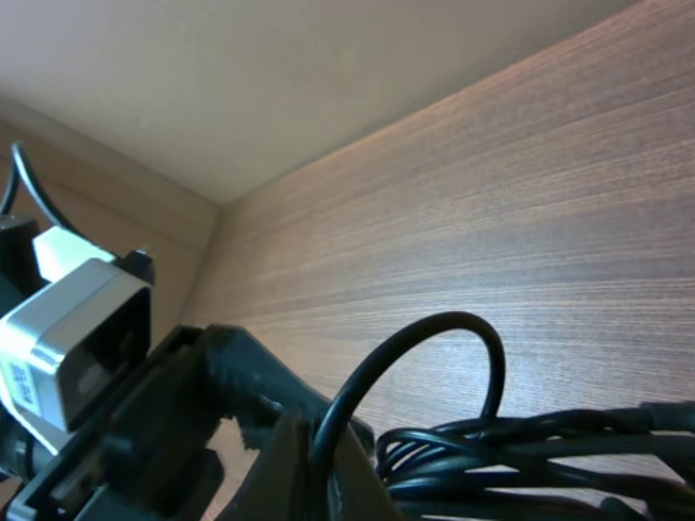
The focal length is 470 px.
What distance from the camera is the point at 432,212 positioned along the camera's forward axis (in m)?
0.467

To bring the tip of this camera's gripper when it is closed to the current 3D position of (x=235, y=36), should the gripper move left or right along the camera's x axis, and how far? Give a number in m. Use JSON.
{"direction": "left", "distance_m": 0.123}

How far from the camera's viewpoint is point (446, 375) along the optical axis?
14.71 inches

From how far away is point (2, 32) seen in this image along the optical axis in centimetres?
62.1

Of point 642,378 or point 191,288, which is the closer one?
point 642,378

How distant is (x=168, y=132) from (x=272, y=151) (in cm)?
19.2

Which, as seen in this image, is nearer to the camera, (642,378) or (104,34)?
(642,378)

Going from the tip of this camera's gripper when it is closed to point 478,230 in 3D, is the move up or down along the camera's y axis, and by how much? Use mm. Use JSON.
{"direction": "up", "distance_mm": 60}

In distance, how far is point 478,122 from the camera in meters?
0.466

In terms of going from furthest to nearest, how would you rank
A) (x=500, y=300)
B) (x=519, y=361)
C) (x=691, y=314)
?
(x=500, y=300) → (x=519, y=361) → (x=691, y=314)

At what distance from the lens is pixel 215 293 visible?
0.854 metres

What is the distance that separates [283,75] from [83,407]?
1.688 ft

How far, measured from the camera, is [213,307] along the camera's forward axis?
830 millimetres

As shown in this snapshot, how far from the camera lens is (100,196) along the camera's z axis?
89.1 cm

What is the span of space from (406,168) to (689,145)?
27.3cm

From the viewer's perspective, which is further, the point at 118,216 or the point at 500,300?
the point at 118,216

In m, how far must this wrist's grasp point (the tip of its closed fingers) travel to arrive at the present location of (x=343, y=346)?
0.398

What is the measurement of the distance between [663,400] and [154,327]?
886 millimetres

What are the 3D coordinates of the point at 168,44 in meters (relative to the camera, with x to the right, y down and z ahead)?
(-0.223, -0.270, 0.567)

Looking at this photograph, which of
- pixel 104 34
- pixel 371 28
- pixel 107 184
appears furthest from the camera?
pixel 107 184

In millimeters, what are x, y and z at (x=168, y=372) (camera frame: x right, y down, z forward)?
(-70, 44, 179)

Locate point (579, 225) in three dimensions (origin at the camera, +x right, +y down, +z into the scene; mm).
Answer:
(161, -25, 338)

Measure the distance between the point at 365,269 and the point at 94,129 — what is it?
0.639m

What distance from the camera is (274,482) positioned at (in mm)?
63

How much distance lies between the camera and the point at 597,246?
0.321 meters

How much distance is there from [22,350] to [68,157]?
2.921 ft

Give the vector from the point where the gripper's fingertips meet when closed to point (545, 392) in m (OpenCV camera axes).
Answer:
(0.133, 0.050, 0.214)
